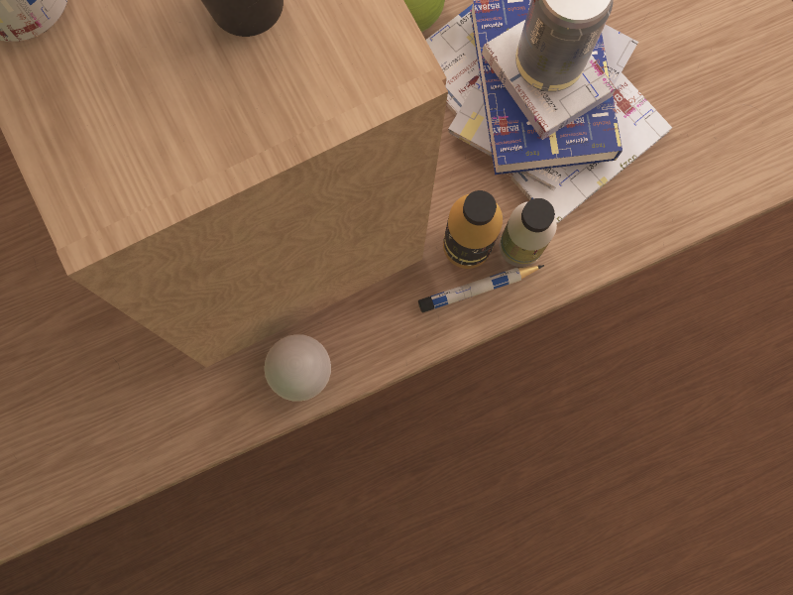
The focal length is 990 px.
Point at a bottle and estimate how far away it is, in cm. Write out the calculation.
Pixel: (528, 232)
Endpoints: (509, 219), (547, 245)
Size in pixels = sqrt((547 - 509)**2 + (245 - 219)**2) = 46 px
Real size ~ 4.5 cm
Distance from the camera = focal length * real size / size in pixels = 990 * 4.5 / 46 = 96.8 cm
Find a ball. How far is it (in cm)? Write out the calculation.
Pixel: (297, 368)
Endpoints: (297, 334), (297, 401)
Size in pixels = 401 - 334 = 67 px
Real size ~ 6.5 cm
Distance from the camera = focal length * real size / size in pixels = 990 * 6.5 / 67 = 96.0 cm
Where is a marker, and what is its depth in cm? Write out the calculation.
Pixel: (475, 288)
Endpoints: (419, 306), (543, 265)
Size in pixels = sqrt((543 - 419)**2 + (306 - 265)**2) = 131 px
Real size ~ 13.8 cm
Distance from the camera = focal length * real size / size in pixels = 990 * 13.8 / 131 = 104.3 cm
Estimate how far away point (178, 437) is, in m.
1.009
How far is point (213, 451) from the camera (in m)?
1.007
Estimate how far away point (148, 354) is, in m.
1.025
